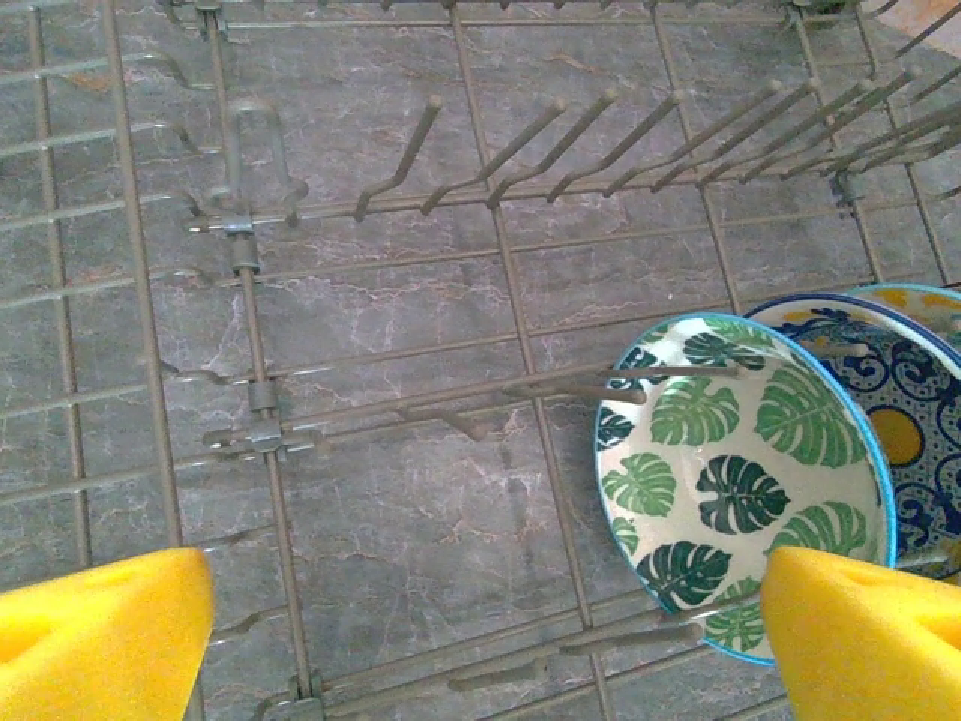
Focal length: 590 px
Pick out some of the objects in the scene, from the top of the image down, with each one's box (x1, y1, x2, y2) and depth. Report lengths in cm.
1. metal dish rack: [0, 0, 961, 721], 27.3 cm
2. blue patterned bowl: [749, 293, 961, 554], 22.1 cm
3. green leaf pattern bowl: [595, 314, 896, 665], 26.1 cm

